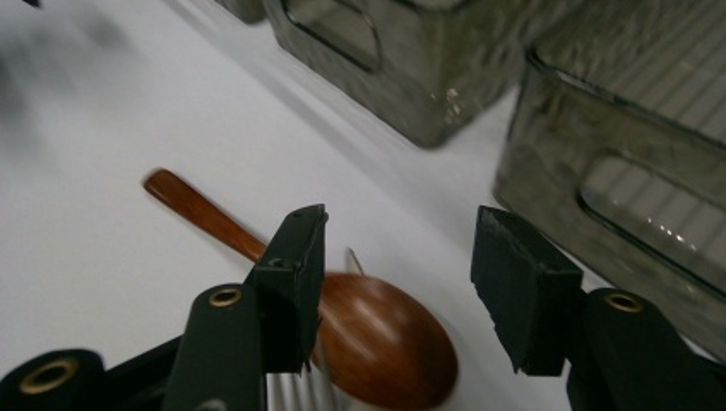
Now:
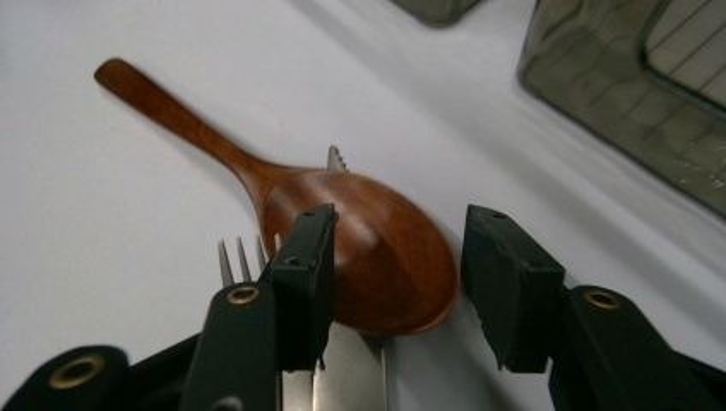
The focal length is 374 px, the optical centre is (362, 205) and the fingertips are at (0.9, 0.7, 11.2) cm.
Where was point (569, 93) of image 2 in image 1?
[531, 208]
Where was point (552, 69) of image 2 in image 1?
[517, 189]
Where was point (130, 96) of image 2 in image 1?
[176, 203]
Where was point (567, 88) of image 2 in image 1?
[529, 204]
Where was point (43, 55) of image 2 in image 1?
[94, 162]
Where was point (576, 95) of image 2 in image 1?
[535, 209]
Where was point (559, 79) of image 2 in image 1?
[523, 197]
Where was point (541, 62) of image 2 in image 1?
[509, 183]
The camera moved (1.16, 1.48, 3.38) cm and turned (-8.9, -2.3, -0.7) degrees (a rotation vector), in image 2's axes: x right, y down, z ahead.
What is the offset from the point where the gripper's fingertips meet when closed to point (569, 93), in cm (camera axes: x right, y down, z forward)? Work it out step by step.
Match in image 1: (531, 208)
Lens distortion: small
Without the rotation = (531, 208) rotated by (8.9, 2.3, 0.7) degrees = (552, 151)
Disparity in y = 151 - 93 = 58 px
Pixels from centre = 151 - 205 = -54 px
Depth = (focal length * move down - pixels from centre * move ahead) / disparity = (374 * 1.48 - (-54) * 3.38) / 58 = (553.52 - (-182.52)) / 58 = 736.04 / 58 = 12.7 cm
Right of the camera = (x - centre x) * depth / focal length = (569 - 362) * 12.7 / 374 = 7.0 cm
Down from the camera = (y - centre y) * depth / focal length = (93 - 205) * 12.7 / 374 = -3.8 cm
Offset = (right, down, depth) - fingertips = (7.0, -3.8, 12.7) - (0.9, 0.7, 11.2) = (6.1, -4.5, 1.5) cm
Would the fingertips close on that exact spot? no
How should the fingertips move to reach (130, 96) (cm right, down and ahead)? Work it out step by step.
Match in image 1: (176, 203)
Lens distortion: small
Without the rotation = (176, 203) rotated by (8.9, 2.3, 0.7) degrees = (192, 143)
Disparity in x = 192 - 130 = 62 px
Pixels from centre = 192 - 362 = -170 px
Depth = (focal length * move right - pixels from centre * move ahead) / disparity = (374 * 1.16 - (-170) * 3.38) / 62 = (433.84 - (-574.6)) / 62 = 1008.44 / 62 = 16.3 cm
Right of the camera = (x - centre x) * depth / focal length = (130 - 362) * 16.3 / 374 = -10.1 cm
Down from the camera = (y - centre y) * depth / focal length = (96 - 205) * 16.3 / 374 = -4.8 cm
Offset = (right, down, depth) - fingertips = (-10.1, -4.8, 16.3) - (0.9, 0.7, 11.2) = (-11.0, -5.5, 5.1) cm
Would the fingertips close on that exact spot? no
